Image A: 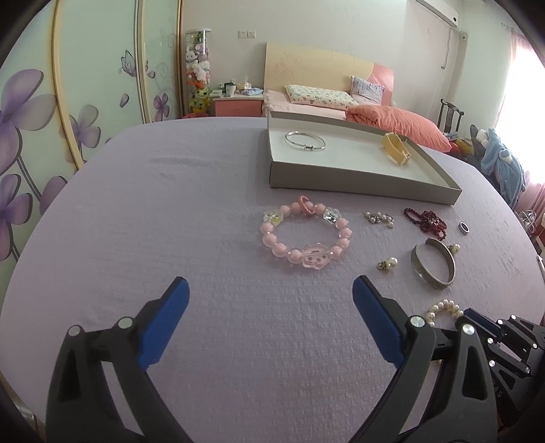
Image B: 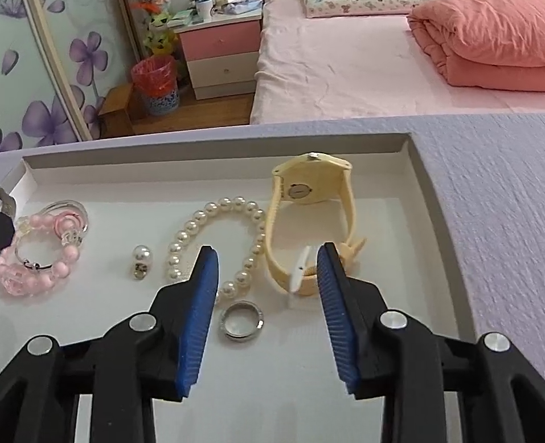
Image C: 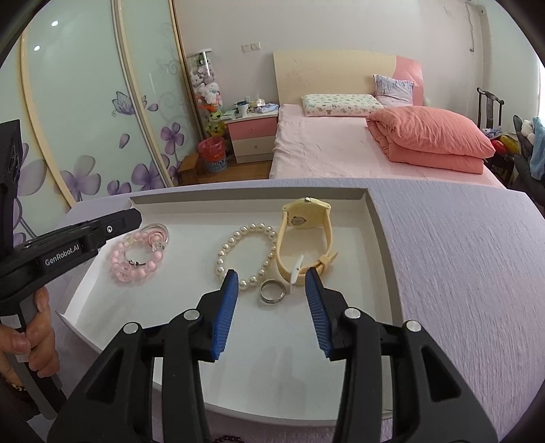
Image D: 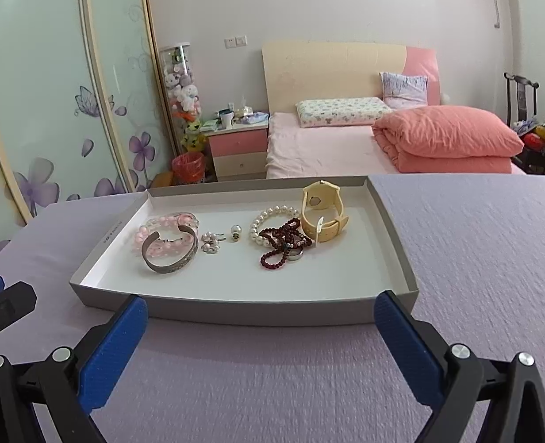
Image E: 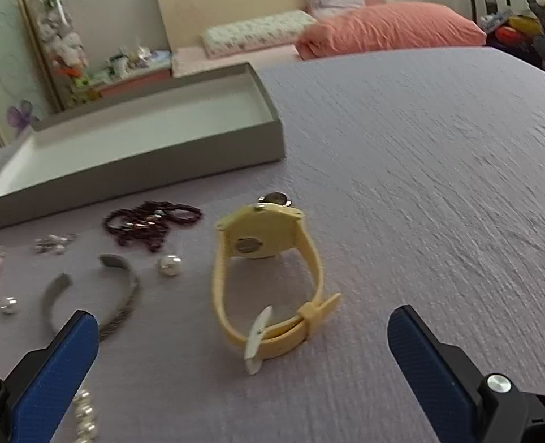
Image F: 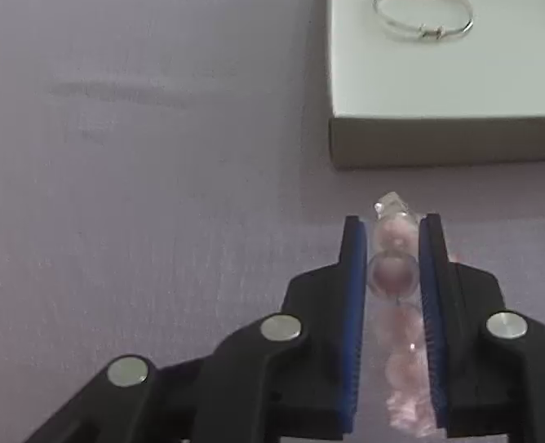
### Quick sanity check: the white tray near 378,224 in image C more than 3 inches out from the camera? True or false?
true

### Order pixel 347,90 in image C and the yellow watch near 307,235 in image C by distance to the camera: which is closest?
the yellow watch near 307,235 in image C

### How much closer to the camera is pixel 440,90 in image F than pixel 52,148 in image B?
2.4 inches

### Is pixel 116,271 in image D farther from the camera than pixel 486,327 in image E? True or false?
true

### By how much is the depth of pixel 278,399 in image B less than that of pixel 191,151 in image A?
5.9 inches

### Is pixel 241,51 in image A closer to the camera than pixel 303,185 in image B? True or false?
false

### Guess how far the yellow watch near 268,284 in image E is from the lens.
7.4 inches

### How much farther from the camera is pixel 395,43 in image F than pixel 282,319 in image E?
4.9 inches

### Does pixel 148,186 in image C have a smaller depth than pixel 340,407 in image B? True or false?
false

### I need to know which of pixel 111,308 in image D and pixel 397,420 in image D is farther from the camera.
pixel 111,308 in image D

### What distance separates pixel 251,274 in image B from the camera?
7.6 inches

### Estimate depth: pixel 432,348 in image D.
2.6 inches

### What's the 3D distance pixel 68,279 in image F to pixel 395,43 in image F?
9.3 inches

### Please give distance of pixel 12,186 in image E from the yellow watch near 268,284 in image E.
13.6 inches

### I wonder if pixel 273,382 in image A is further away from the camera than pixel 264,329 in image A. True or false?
false

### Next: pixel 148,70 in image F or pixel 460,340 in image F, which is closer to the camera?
pixel 460,340 in image F

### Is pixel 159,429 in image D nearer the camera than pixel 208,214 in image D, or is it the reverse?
pixel 159,429 in image D

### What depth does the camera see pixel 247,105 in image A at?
67.2 inches

